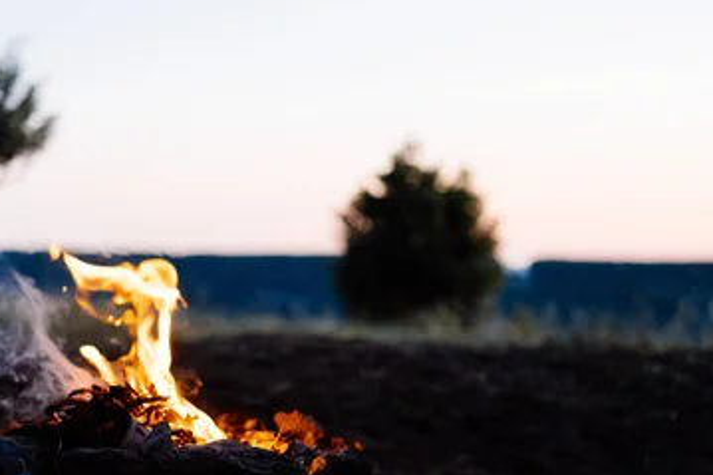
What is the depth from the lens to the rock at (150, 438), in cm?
666.0
